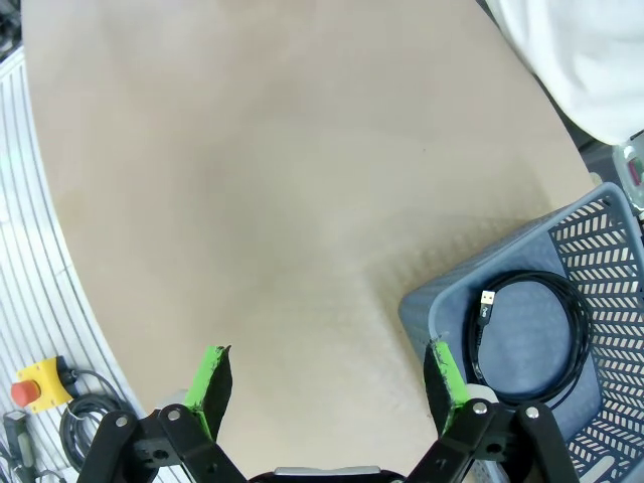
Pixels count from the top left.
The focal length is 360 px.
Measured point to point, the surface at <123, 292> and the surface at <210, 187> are 6 in apart.
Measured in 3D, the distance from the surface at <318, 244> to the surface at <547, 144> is 12 in.
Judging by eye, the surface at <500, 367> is 14 in from the camera.
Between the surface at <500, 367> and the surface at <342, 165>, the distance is 11 in.
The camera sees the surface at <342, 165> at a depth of 14 in.
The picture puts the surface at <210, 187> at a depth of 14 in.
